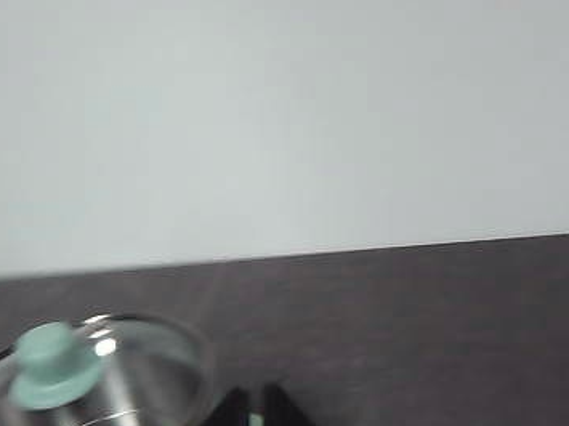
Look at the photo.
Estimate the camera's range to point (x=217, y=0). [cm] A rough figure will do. 70
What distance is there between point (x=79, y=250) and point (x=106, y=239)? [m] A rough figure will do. 0.04
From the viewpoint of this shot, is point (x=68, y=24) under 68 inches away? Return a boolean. True
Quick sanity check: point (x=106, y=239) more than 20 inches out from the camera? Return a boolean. True
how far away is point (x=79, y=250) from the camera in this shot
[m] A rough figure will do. 0.86
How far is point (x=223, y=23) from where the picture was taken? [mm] 712
